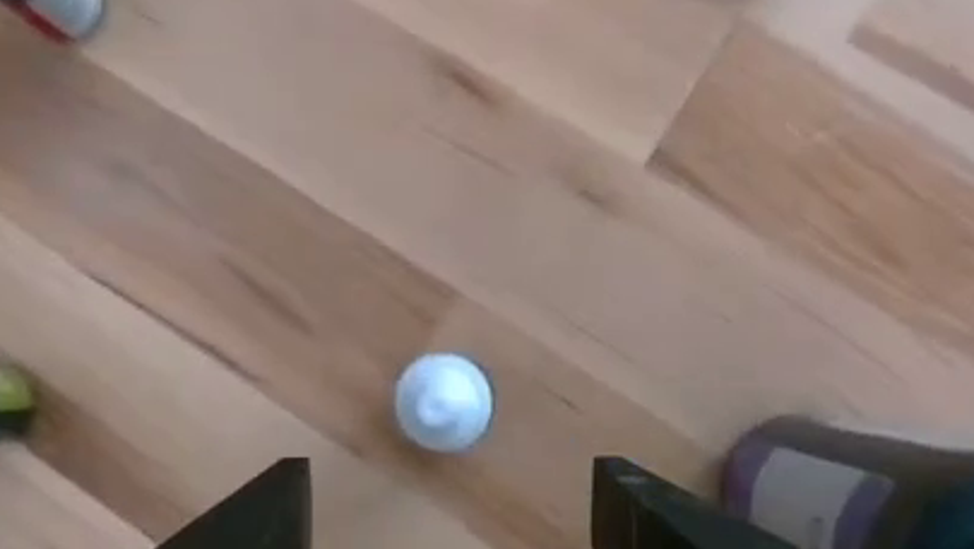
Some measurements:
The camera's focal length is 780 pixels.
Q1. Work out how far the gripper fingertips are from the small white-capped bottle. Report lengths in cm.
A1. 2.4cm

